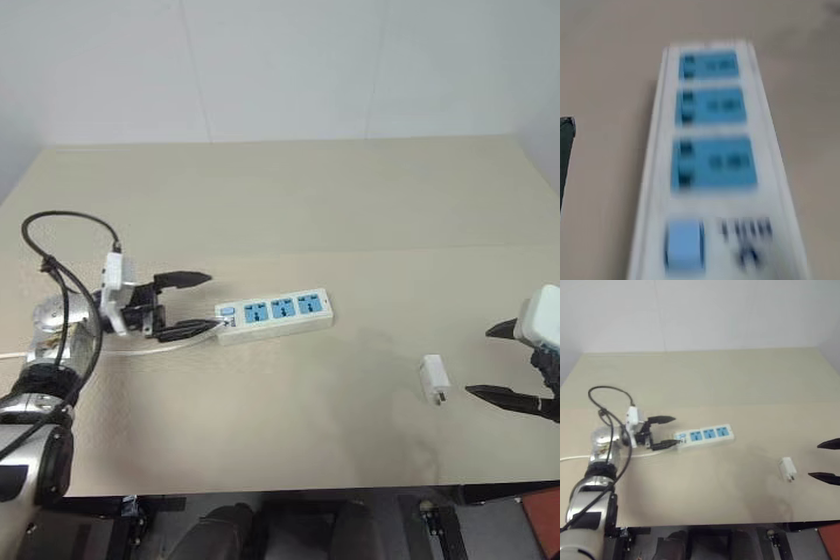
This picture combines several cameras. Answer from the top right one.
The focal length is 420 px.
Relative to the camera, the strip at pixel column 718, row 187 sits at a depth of 15.0 cm.
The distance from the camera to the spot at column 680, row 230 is 13.5 cm.
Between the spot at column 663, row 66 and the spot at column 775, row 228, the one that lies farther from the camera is the spot at column 663, row 66.
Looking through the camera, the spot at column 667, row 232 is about 13.5 cm away.
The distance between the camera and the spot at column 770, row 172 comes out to 15.4 cm.
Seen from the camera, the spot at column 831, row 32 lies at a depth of 30.6 cm.
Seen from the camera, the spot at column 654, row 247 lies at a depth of 13.2 cm.
